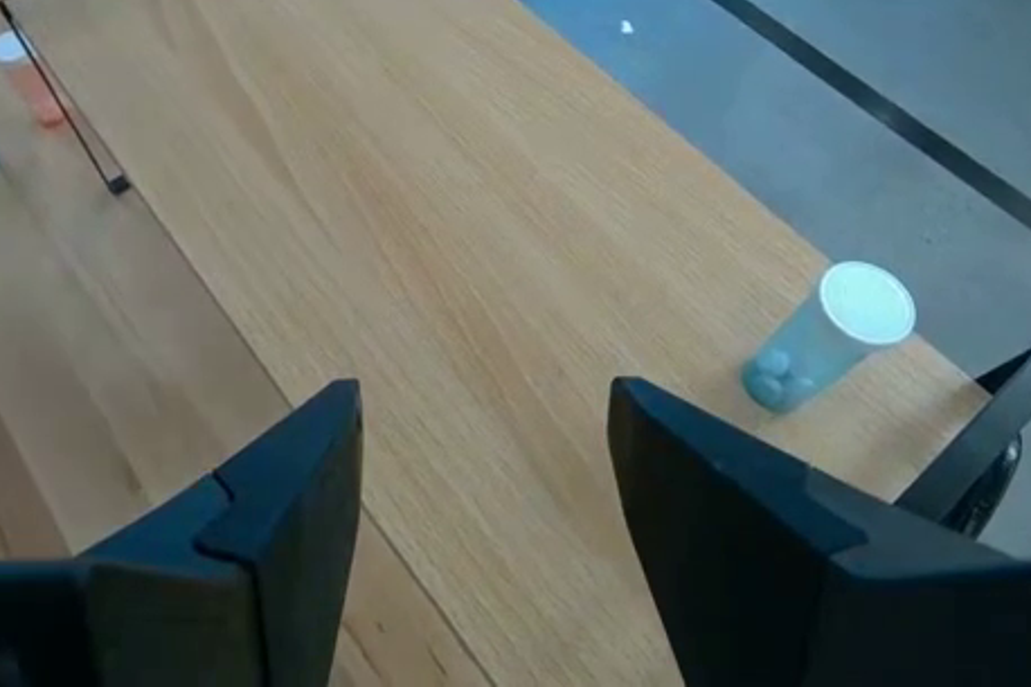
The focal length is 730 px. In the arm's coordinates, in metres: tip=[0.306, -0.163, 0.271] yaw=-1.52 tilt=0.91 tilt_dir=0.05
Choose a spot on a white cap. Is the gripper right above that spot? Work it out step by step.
White cap: pixel (867, 302)
Where the gripper would land: (463, 574)
Offset right in the picture ≈ 0.112 m
Offset up in the picture ≈ 0.059 m
Picture right, in the arm's axes = (cos(yaw), sin(yaw)) = (cos(-1.52), sin(-1.52)) = (0.051, -0.999)
Picture up, in the arm's axes = (-sin(yaw), cos(yaw)) = (0.999, 0.051)
Move = offset right × picture right + offset up × picture up = 0.112 × (0.051, -0.999) + 0.059 × (0.999, 0.051) = (0.065, -0.109) m
New position = tip + move = (0.306, -0.163) + (0.065, -0.109) = (0.371, -0.272) m
Length of the move = √(0.065² + (-0.109)²) = 0.127 m
Lined up (within 0.02 m)? 0.127 ≥ 0.02, so no
